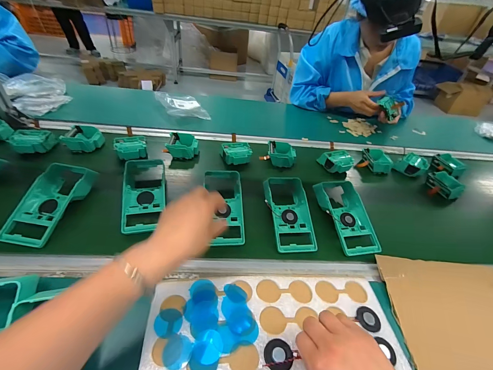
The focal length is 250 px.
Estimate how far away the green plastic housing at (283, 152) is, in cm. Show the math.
Opposite edges: (267, 154), (296, 154)
Real size ≈ 7.9 cm
Apparent size = 296 − 267 = 29 px
Distance = focal length × real size / apparent size = 250 × 7.9 / 29 = 68.1 cm
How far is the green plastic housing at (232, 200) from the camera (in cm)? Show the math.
Opposite edges: (221, 170), (227, 246)
Real size ≈ 16.2 cm
Apparent size = √((227 − 221)² + (246 − 170)²) = 76 px
Distance = focal length × real size / apparent size = 250 × 16.2 / 76 = 53.3 cm
